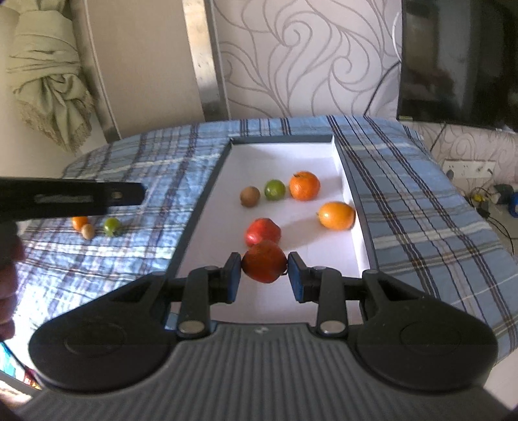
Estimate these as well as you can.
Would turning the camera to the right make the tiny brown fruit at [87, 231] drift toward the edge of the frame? Yes
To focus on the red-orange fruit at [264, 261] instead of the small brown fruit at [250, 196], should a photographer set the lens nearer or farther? Nearer
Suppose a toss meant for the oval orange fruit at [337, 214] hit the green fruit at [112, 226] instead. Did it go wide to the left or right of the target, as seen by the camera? Left
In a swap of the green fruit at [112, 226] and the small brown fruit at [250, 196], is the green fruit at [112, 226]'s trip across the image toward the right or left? Right
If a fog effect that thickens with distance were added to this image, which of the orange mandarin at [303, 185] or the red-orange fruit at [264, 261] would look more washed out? The orange mandarin
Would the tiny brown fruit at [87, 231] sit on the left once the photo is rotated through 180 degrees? No
